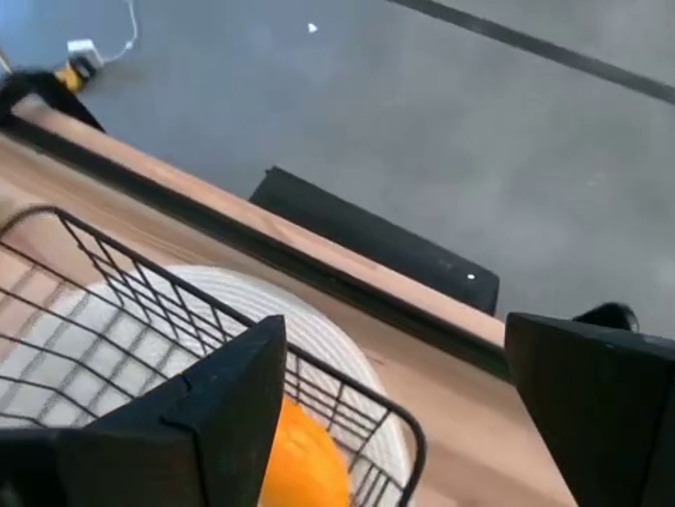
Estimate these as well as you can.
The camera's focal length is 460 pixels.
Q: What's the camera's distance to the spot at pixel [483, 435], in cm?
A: approx. 34.7cm
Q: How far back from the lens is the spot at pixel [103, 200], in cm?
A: approx. 43.0cm
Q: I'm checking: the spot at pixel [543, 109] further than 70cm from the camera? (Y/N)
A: Y
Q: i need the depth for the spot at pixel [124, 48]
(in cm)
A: approx. 163.4cm
